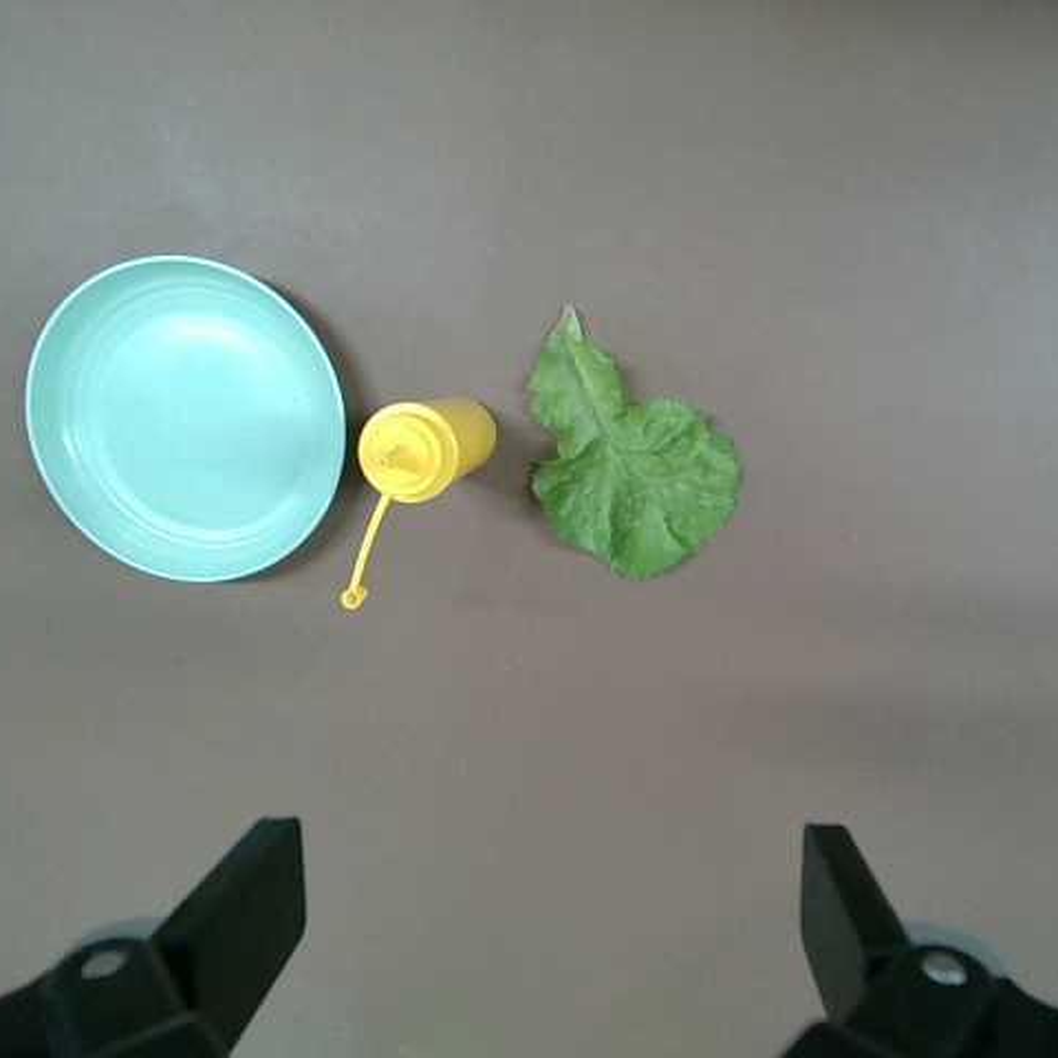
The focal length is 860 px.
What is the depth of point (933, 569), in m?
0.549
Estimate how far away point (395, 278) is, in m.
0.524
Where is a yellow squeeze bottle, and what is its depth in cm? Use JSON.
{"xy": [417, 446], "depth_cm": 39.3}
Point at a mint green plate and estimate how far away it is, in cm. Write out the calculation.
Pixel: (186, 419)
Endpoints: (185, 258), (185, 578)
Apparent size = 578 − 258 = 320 px
Real size ≈ 19.7 cm
Depth = focal length × real size / apparent size = 860 × 19.7 / 320 = 52.9 cm
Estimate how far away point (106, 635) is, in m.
0.575
